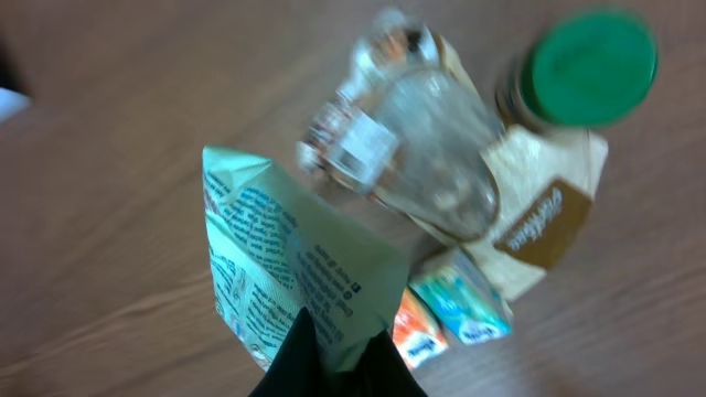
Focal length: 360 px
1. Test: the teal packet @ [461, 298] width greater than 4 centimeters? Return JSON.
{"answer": true}
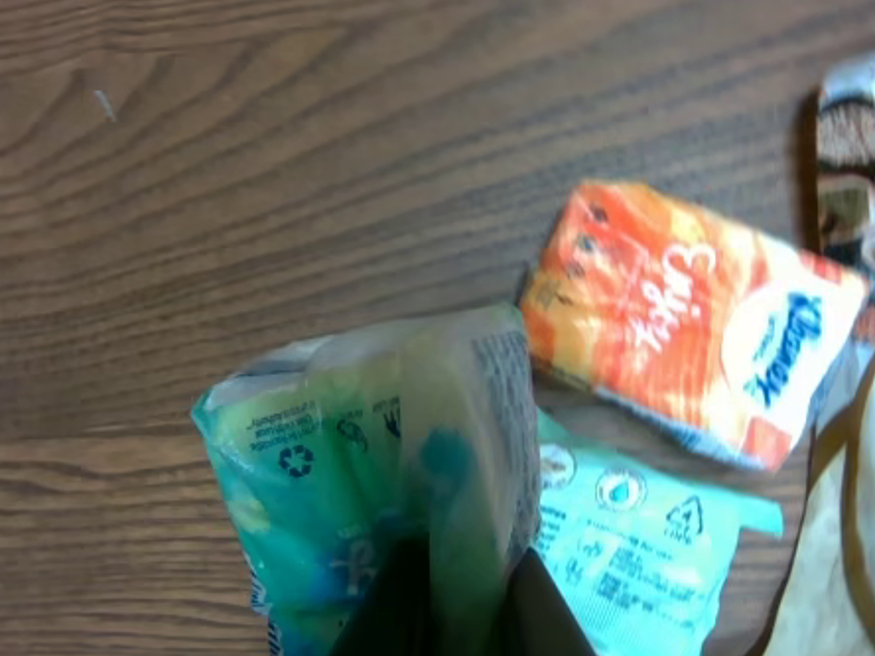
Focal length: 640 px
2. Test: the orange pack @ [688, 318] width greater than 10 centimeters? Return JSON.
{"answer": false}
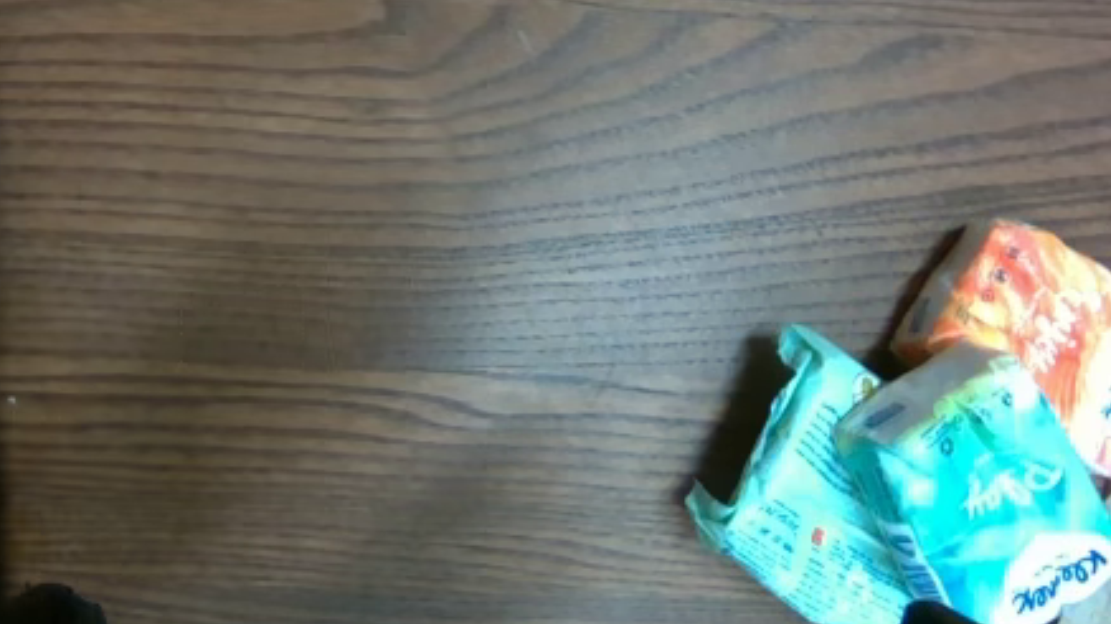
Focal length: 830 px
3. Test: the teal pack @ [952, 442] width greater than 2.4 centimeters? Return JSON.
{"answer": true}
